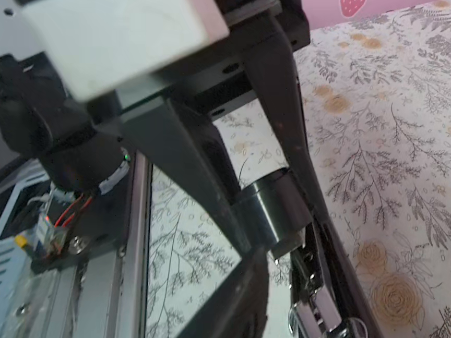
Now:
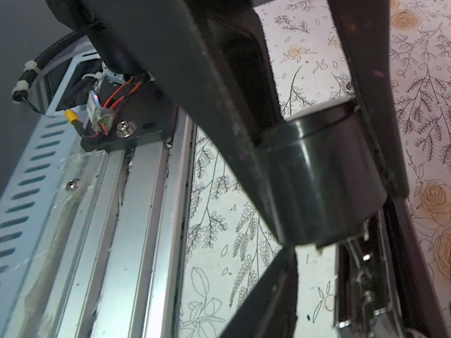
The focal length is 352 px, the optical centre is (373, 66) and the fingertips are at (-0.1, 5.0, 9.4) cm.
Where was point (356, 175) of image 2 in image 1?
[292, 205]
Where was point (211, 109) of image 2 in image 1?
[203, 188]
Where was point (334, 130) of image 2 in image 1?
[276, 183]
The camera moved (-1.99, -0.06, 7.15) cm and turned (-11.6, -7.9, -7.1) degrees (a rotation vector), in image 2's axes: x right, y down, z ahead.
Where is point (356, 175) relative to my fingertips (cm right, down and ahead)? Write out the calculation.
In image 1: (292, 205)
Lens distortion: small, but non-square pixels can throw off triangulation
Depth ≈ 7.9 cm
Right of the camera = (x − centre x) × depth / focal length = (356 − 373) × 7.9 / 352 = -0.4 cm
Down from the camera = (y − centre y) × depth / focal length = (175 − 66) × 7.9 / 352 = 2.4 cm
From the fingertips = (right, down, depth) − fingertips = (-0.4, 2.4, 7.9) − (-0.1, 5.0, 9.4) = (-0.3, -2.6, -1.5) cm
Between the fingers? no
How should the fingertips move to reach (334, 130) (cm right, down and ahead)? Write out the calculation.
In image 1: (276, 183)
Lens distortion: small
With the camera's turn undone = (276, 183) rotated by (11.6, 7.9, 7.1) degrees = (321, 97)
Parallax in y = 97 − 130 = -33 px
Pixels from centre = 97 − 66 = 31 px
Depth = (focal length × move down − pixels from centre × move ahead) / parallax = (352 × (-0.06) − 31 × 7.15) / (-33) = (-21.12 − 221.65) / (-33) = -242.77 / (-33) = 7.4 cm
Right of the camera = (x − centre x) × depth / focal length = (334 − 373) × 7.4 / 352 = -0.8 cm
Down from the camera = (y − centre y) × depth / focal length = (130 − 66) × 7.4 / 352 = 1.3 cm
From the fingertips = (right, down, depth) − fingertips = (-0.8, 1.3, 7.4) − (-0.1, 5.0, 9.4) = (-0.7, -3.7, -2.0) cm
Between the fingers? no
